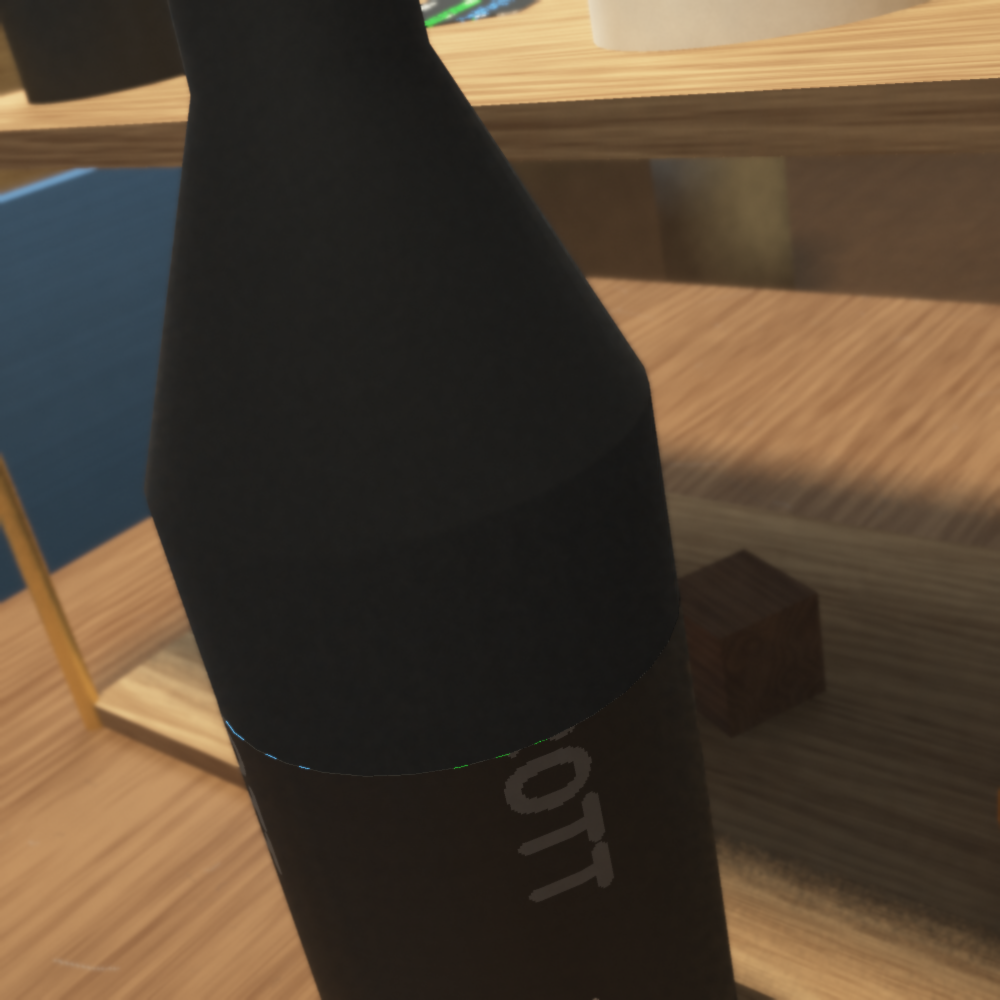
The point at (871, 95) is how far from the point at (390, 903)? (Unit: inches) 5.4 inches
What's the camera's distance to the point at (562, 518)? (Unit: inches) 6.4 inches
What depth does the camera see the point at (897, 228) at? (Unit: inches) 123.0 inches
What's the z-distance of the point at (729, 668) from the camera? (Unit: inches) 14.6 inches
How far does the point at (390, 903) lie from the point of view of this shot? (Unit: inches) 7.2 inches
How far away does the point at (79, 357) sit from the point where this was shot? (Unit: inches) 27.0 inches
What is the distance between the camera and the point at (47, 818)? (Unit: inches) 16.8 inches
Depth estimate for the point at (871, 95), please. (Unit: inches) 7.2 inches
